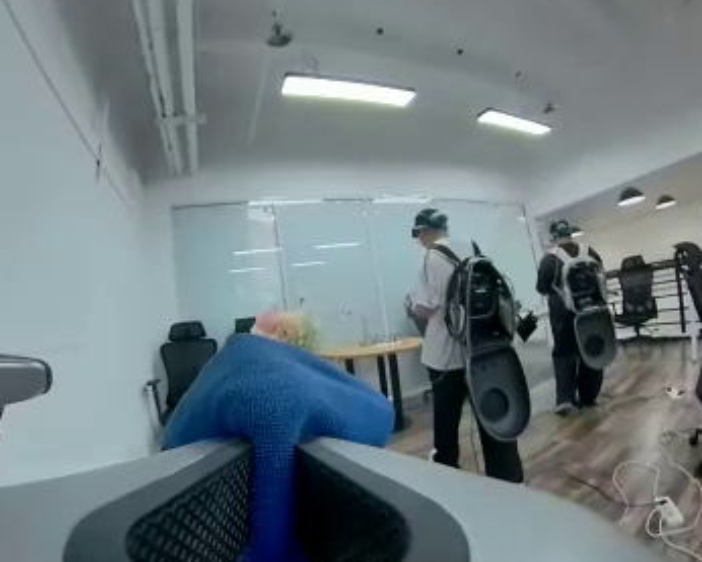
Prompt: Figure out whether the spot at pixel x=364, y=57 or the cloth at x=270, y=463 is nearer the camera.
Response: The cloth at x=270, y=463

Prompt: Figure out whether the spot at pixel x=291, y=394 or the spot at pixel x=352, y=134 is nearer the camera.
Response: The spot at pixel x=291, y=394

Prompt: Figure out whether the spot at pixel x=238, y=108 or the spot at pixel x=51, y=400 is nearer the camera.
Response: The spot at pixel x=51, y=400

